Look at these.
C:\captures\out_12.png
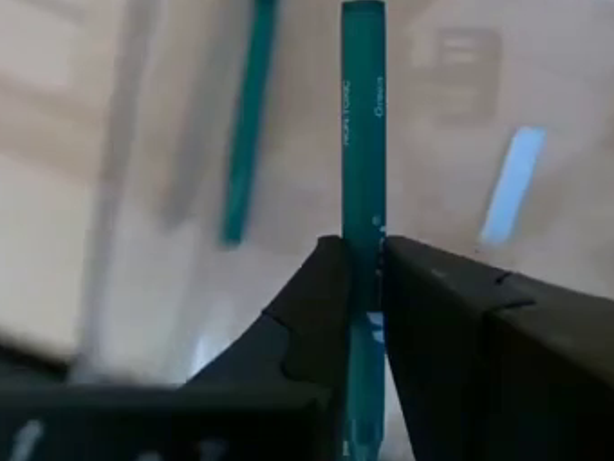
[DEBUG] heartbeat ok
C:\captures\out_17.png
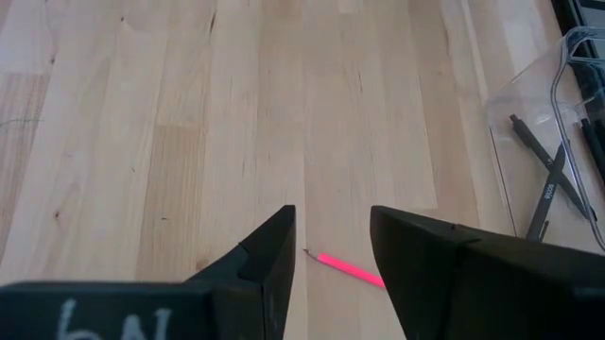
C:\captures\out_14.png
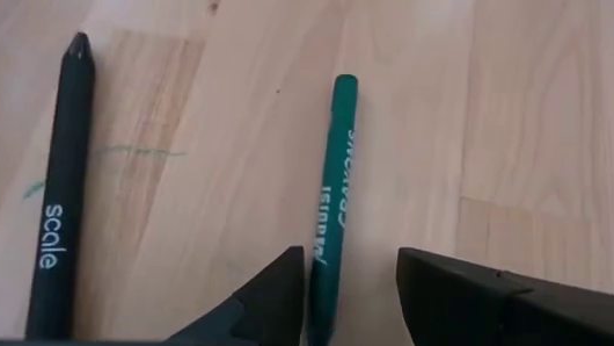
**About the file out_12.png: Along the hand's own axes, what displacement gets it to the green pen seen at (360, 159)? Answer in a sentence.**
The arm brings its fingertips to the green pen seen at (360, 159) by translating the gripper 0.2 centimetres left, 2.0 centimetres up and 0.0 centimetres back.

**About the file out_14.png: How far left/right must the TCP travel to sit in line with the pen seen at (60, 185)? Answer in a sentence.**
To be in line with the pen seen at (60, 185), the fingertips should slide 8.8 centimetres left.

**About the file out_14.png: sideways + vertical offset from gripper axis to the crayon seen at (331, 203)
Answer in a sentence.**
Lining up the fingers on the crayon seen at (331, 203) means moving them 0.6 centimetres left and 1.8 centimetres up.

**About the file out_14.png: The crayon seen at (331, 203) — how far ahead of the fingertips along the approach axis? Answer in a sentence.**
Projected onto the approach axis, the distance from the fingertips to the crayon seen at (331, 203) comes to 1.0 centimetres.

